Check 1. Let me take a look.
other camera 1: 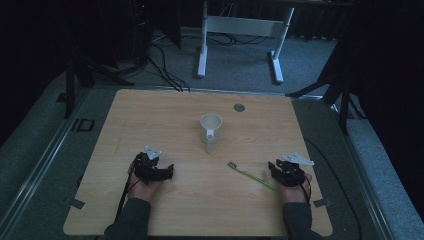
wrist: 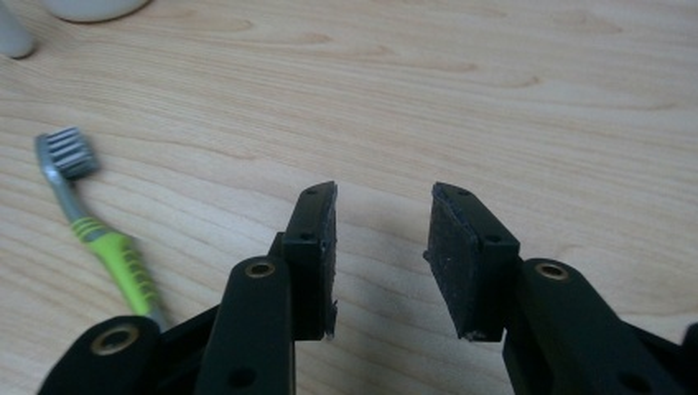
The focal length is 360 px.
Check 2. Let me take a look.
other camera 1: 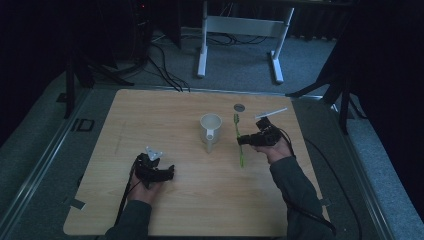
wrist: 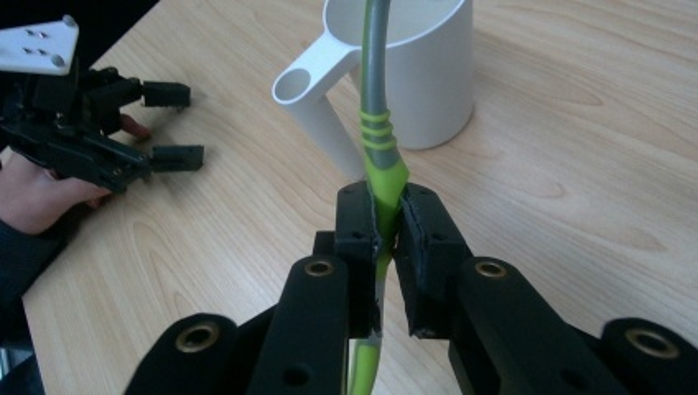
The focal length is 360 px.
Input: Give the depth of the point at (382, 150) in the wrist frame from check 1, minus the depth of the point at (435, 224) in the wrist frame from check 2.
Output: 8.0 cm.
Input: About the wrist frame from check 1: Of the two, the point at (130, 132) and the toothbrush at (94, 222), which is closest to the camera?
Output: The toothbrush at (94, 222).
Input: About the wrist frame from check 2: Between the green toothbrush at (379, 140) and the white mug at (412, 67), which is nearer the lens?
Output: The green toothbrush.
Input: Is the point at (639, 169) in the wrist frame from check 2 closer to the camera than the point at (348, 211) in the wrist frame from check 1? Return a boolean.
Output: False
